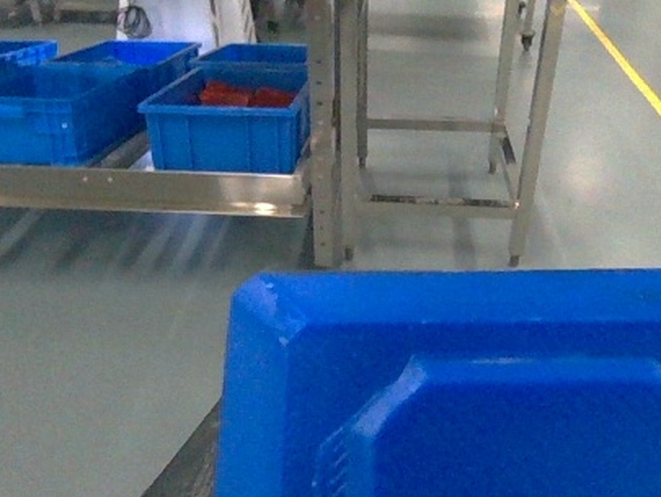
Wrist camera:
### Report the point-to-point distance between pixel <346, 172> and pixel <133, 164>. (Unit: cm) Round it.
~53cm

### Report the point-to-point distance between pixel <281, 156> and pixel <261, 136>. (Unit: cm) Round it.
~6cm

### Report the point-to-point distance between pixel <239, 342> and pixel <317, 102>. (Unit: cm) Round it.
~152cm

